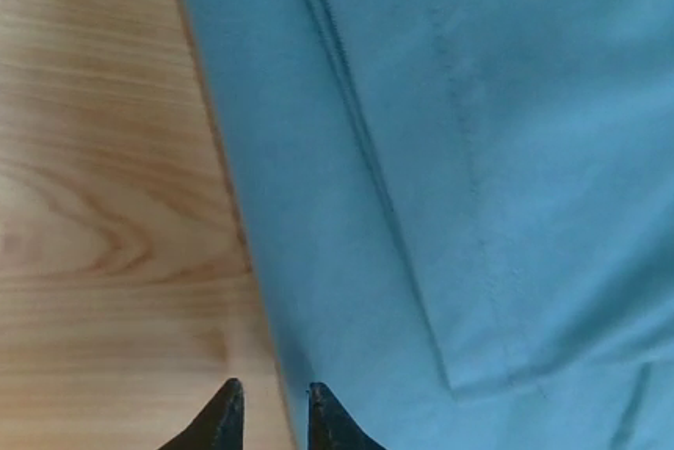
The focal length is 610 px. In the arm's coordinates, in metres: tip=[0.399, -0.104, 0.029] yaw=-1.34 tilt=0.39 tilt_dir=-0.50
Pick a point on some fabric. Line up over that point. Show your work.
Fabric: at (593, 303)
Going straight down, the gripper lands at: (262, 370)
Gap right in the image ≈ 0.098 m
Gap up in the image ≈ 0.007 m
Image right, in the arm's axes = (cos(yaw), sin(yaw)) = (cos(-1.34), sin(-1.34)) = (0.229, -0.973)
Image up, in the arm's axes = (-sin(yaw), cos(yaw)) = (0.973, 0.229)
Move = gap right × image right + gap up × image up = 0.098 × (0.229, -0.973) + 0.007 × (0.973, 0.229) = (0.029, -0.094) m
New position = tip + move = (0.399, -0.104) + (0.029, -0.094) = (0.428, -0.198) m
Distance to move = √(0.029² + (-0.094)²) = 0.098 m
Lined up before the move (within 0.02 m)? 0.098 ≥ 0.02, so no
